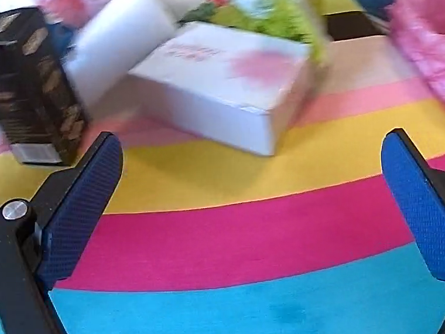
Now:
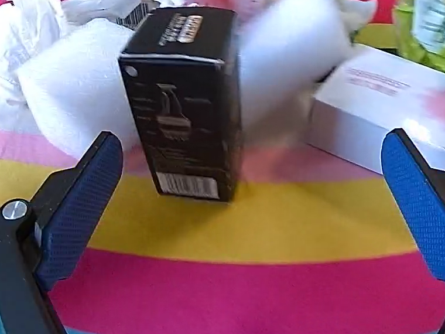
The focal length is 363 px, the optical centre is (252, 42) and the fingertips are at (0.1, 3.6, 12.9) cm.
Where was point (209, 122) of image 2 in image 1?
[21, 92]
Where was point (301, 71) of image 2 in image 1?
[128, 51]
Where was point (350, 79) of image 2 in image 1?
[168, 53]
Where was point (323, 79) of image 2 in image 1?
[146, 56]
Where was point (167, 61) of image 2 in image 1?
out of view
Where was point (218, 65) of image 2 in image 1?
[12, 45]
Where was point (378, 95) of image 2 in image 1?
[188, 63]
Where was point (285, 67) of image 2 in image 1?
[113, 49]
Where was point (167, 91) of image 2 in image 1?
out of view
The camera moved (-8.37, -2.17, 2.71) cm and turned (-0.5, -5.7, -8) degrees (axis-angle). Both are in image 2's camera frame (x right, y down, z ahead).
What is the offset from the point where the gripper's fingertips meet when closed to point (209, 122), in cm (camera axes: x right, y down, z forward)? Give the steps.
Same point in image 1: (21, 92)
Lens distortion: too large to triangulate
Depth by eye ≈ 13.5 cm
Right of the camera = (x - centre x) * depth / focal length = (209 - 252) * 13.5 / 363 = -1.6 cm
Down from the camera = (y - centre y) * depth / focal length = (122 - 42) * 13.5 / 363 = 3.0 cm
Offset = (right, down, depth) - fingertips = (-1.6, 3.0, 13.5) - (0.1, 3.6, 12.9) = (-1.7, -0.6, 0.6) cm
Between the fingers? maybe
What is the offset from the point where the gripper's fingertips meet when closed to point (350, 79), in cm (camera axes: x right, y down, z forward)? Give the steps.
Same point in image 1: (168, 53)
Lens distortion: small
Corrected for the turn = (168, 53) rotated by (0.5, 5.7, 8) degrees = (205, 41)
Disparity in x = 205 - 350 = -145 px
Pixels from centre = 205 - 252 = -47 px
Depth = (focal length * move right - pixels from centre * move ahead) / disparity = (363 * (-8.37) - (-47) * 2.71) / (-145) = (-3038.31 - (-127.37)) / (-145) = -2910.94 / (-145) = 20.1 cm
Right of the camera ≈ 5.6 cm
Down from the camera ≈ 2.1 cm
Offset = (right, down, depth) - fingertips = (5.6, 2.1, 20.1) - (0.1, 3.6, 12.9) = (5.5, -1.5, 7.2) cm
Between the fingers? no
